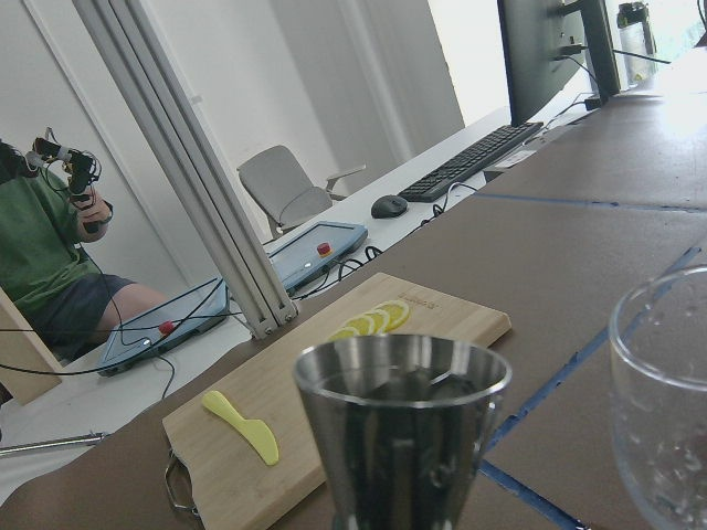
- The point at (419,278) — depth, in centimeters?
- The camera is 68.2 cm from the point at (419,278).
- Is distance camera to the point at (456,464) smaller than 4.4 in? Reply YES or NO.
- NO
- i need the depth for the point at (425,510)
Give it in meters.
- It's 0.163 m away.
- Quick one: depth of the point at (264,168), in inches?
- The depth is 85.3 in.
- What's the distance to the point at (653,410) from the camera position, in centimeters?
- It's about 14.9 cm away.
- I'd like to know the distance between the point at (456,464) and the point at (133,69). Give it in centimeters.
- Roughly 56.3 cm.
